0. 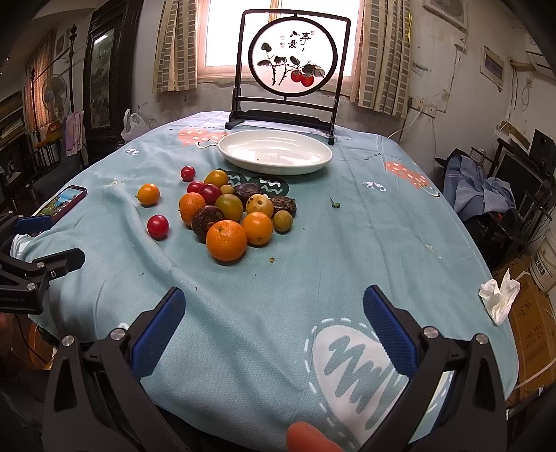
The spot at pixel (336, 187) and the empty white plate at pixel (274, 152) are 18 centimeters apart.
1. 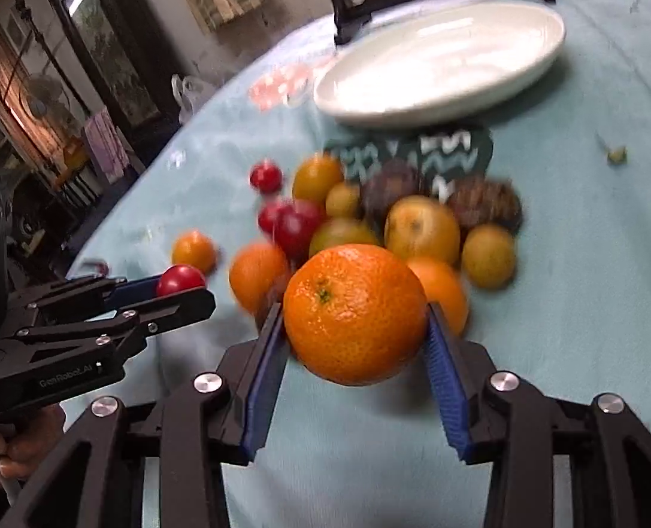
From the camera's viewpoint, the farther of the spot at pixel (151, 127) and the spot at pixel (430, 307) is the spot at pixel (151, 127).
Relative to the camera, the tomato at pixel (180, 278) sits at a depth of 20 centimeters.
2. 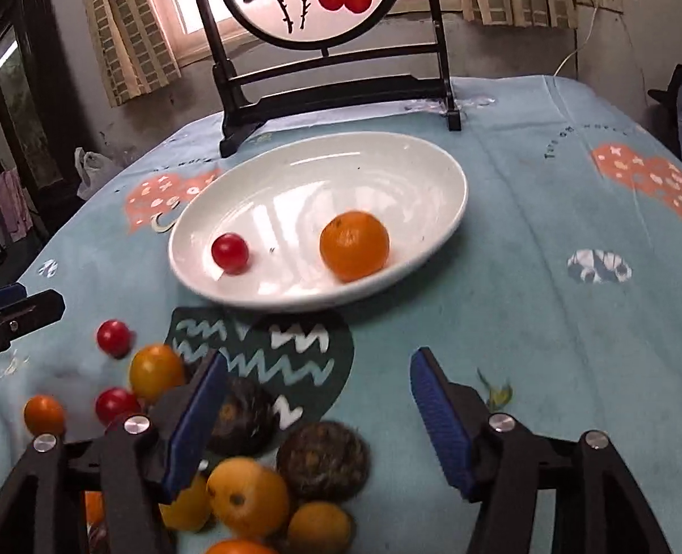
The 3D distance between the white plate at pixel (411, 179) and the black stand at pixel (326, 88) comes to 27 centimeters.
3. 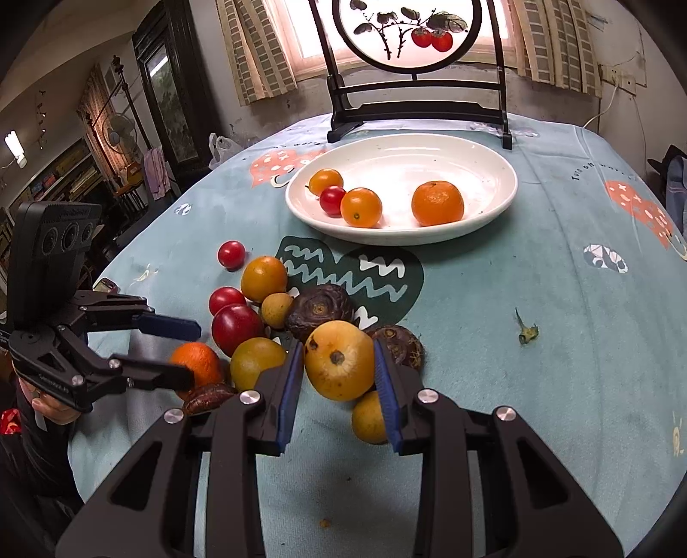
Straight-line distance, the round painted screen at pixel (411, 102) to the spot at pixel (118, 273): 63 centimeters.
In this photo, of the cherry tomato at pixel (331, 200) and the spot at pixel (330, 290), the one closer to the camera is the spot at pixel (330, 290).
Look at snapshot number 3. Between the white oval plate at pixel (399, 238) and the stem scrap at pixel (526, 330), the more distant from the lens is the white oval plate.
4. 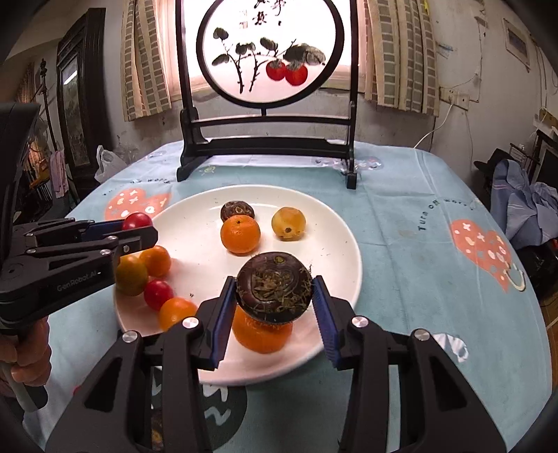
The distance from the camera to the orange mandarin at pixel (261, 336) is 13 centimeters.
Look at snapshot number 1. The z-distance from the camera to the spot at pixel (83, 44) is 136 centimeters.
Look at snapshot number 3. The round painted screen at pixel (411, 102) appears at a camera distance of 43 centimeters.
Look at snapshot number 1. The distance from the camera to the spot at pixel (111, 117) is 172 centimeters.
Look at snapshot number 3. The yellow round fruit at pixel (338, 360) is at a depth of 11 centimeters.
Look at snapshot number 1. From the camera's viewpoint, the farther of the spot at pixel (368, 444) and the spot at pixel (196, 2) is the spot at pixel (196, 2).
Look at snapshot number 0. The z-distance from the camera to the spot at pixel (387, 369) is 14 centimeters.
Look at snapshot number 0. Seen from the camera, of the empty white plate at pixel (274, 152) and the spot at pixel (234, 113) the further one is the spot at pixel (234, 113).
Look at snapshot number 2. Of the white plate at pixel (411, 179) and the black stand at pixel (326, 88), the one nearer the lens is the white plate.
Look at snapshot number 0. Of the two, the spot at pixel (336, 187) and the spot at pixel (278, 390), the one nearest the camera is the spot at pixel (278, 390).
